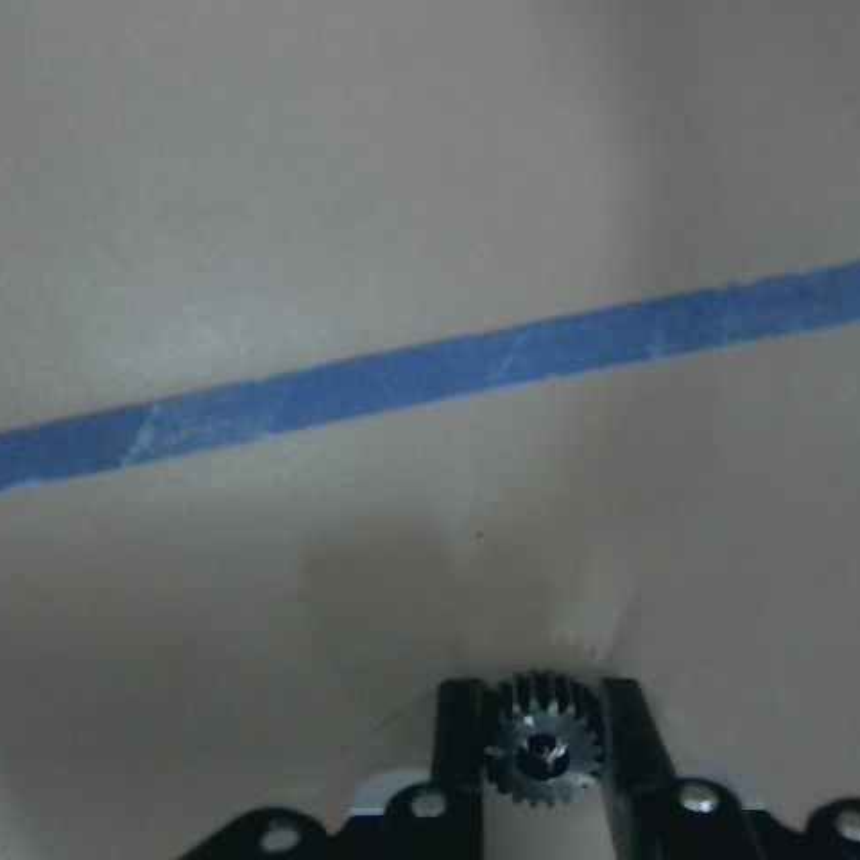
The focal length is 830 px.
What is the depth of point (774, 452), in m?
0.145
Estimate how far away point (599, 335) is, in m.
0.139
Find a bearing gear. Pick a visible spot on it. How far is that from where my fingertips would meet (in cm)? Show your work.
Where the fingertips would meet: at (538, 731), depth: about 16.0 cm
Bearing gear: at (531, 751), depth: about 12.9 cm
Ahead = object depth - fingertip depth = 12.9 - 16.0 = -3.1 cm
Right of the fingertips: about -0.4 cm
Down from the fingertips: about -0.8 cm
Distance = sqrt(ahead^2 + right^2 + down^2) = sqrt((-3.1)^2 + (-0.4)^2 + (-0.8)^2) = 3.2 cm
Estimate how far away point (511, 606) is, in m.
0.150
